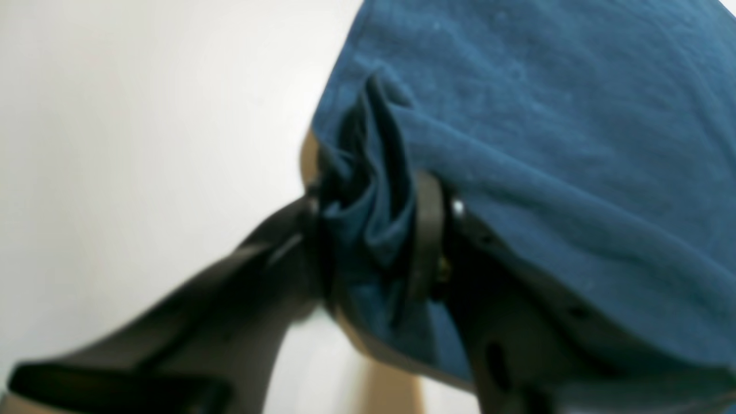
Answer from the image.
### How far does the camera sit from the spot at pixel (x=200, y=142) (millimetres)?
113 mm

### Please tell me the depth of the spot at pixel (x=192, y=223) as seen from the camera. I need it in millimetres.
107 mm

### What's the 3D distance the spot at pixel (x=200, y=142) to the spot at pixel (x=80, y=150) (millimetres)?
38 mm

